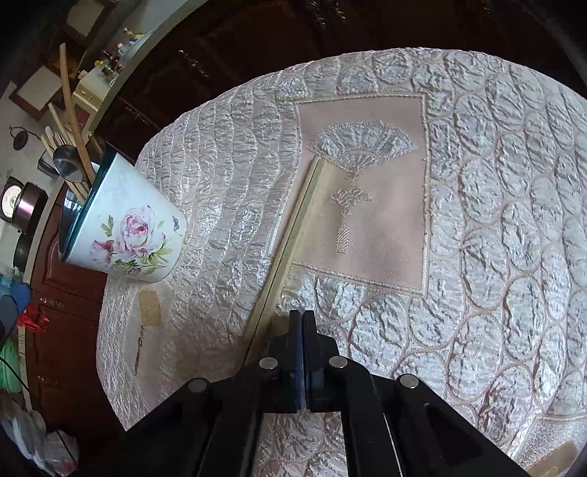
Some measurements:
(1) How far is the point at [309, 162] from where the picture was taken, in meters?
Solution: Roughly 0.174m from the viewpoint.
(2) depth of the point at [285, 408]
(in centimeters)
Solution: Estimated at 6.9cm.
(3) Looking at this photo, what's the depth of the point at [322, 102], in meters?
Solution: Looks like 0.151m.
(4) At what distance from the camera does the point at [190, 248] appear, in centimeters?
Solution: Roughly 22.0cm.
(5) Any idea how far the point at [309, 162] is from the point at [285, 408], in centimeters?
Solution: 17.1cm or so.
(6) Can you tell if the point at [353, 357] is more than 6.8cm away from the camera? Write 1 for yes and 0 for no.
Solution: 1
